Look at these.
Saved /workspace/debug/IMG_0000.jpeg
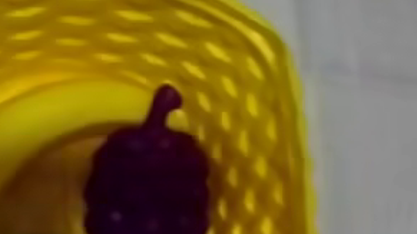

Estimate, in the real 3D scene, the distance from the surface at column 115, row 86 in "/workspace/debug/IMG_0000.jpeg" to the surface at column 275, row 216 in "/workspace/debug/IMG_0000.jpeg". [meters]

0.105 m.

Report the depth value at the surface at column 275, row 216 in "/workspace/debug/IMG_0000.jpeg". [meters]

0.252 m.

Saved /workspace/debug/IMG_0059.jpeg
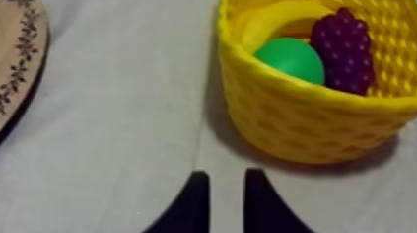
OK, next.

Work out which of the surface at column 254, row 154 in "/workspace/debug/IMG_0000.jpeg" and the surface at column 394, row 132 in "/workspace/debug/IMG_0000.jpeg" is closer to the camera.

The surface at column 254, row 154 in "/workspace/debug/IMG_0000.jpeg".

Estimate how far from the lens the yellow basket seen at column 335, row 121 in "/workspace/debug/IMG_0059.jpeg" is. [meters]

0.228 m.

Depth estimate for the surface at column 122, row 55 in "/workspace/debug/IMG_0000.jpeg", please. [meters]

0.280 m.

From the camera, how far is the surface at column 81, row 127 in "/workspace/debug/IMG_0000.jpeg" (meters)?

0.278 m.

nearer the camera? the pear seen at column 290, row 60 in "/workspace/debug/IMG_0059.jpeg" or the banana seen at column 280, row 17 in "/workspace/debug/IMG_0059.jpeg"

The pear.

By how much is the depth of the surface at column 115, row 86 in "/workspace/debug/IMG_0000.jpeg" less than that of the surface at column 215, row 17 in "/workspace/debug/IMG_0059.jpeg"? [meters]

0.111 m.

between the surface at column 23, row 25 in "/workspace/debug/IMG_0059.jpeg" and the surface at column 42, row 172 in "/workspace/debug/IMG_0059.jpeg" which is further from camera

The surface at column 23, row 25 in "/workspace/debug/IMG_0059.jpeg".

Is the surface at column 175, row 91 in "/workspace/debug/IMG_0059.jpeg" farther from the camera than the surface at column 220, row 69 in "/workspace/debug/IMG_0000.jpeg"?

Yes.

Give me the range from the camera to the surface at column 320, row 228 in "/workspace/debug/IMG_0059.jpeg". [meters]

0.271 m.

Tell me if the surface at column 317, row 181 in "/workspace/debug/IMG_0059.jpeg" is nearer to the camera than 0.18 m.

No.

